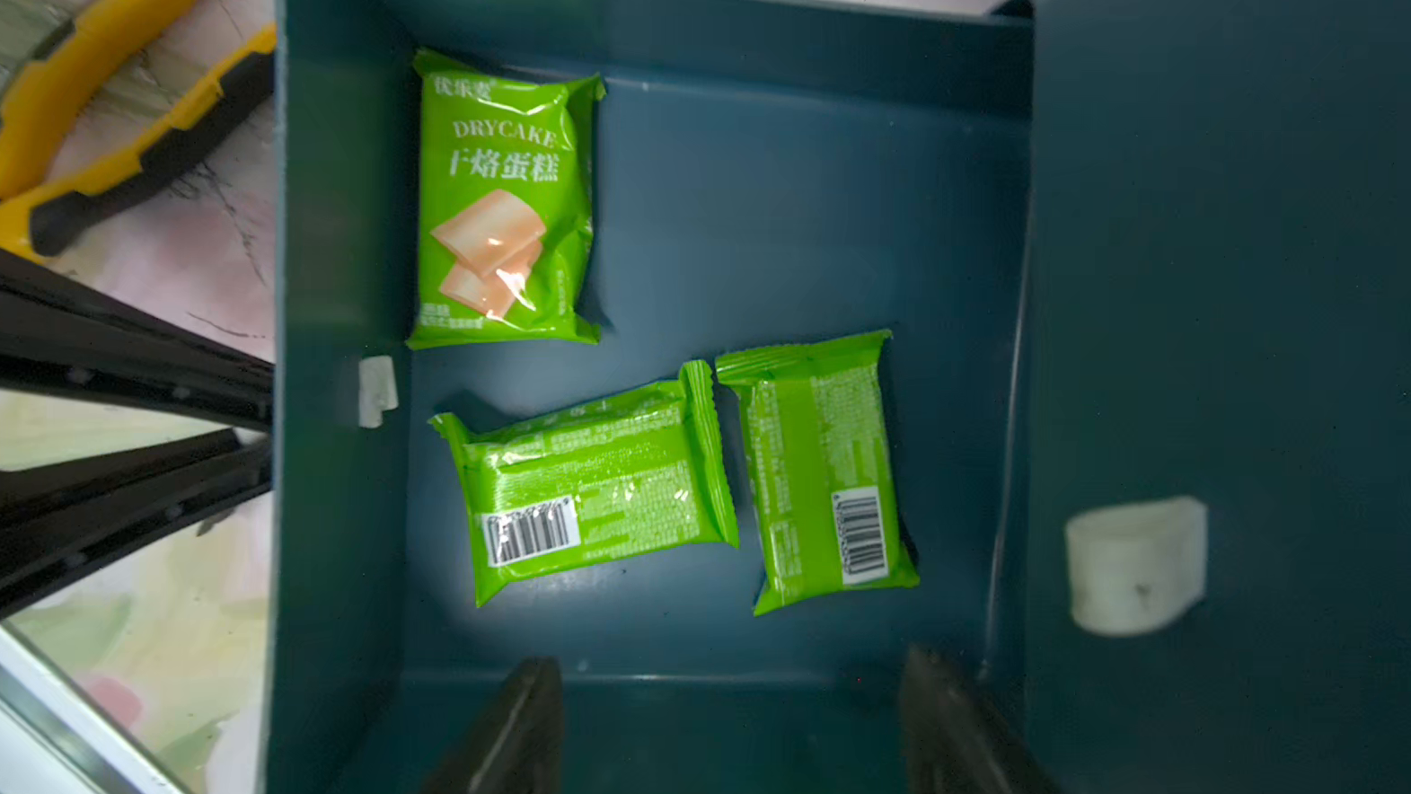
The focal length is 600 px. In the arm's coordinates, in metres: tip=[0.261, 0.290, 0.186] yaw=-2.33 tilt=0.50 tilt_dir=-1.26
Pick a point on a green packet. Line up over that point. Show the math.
Green packet: pixel (505, 135)
Spot straight below the gripper: (658, 524)
Error right in the picture ≈ -0.041 m
Error up in the picture ≈ 0.102 m
Picture right, in the arm's axes = (cos(yaw), sin(yaw)) = (cos(-2.33), sin(-2.33)) = (-0.688, -0.725)
Picture up, in the arm's axes = (-sin(yaw), cos(yaw)) = (0.725, -0.688)
Move = error right · picture right + error up · picture up = -0.041 · (-0.688, -0.725) + 0.102 · (0.725, -0.688) = (0.102, -0.040) m
Target = tip + move = (0.261, 0.290) + (0.102, -0.040) = (0.363, 0.250) m
Distance to move = √(0.102² + (-0.040)²) = 0.110 m
Lined up before the move (within 0.02 m)? 0.110 ≥ 0.02, so no
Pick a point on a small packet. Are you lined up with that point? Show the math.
Small packet: pixel (601, 482)
Spot straight below the gripper: (658, 524)
Error right in the picture ≈ -0.016 m
Error up in the picture ≈ 0.012 m
Picture right, in the arm's axes = (cos(yaw), sin(yaw)) = (cos(-2.33), sin(-2.33)) = (-0.688, -0.725)
Picture up, in the arm's axes = (-sin(yaw), cos(yaw)) = (0.725, -0.688)
Move = error right · picture right + error up · picture up = -0.016 · (-0.688, -0.725) + 0.012 · (0.725, -0.688) = (0.020, 0.003) m
Target = tip + move = (0.261, 0.290) + (0.020, 0.003) = (0.281, 0.293) m
Distance to move = √(0.020² + 0.003²) = 0.02022 m
Lined up (within 0.02 m)? 0.02022 ≥ 0.02, so no
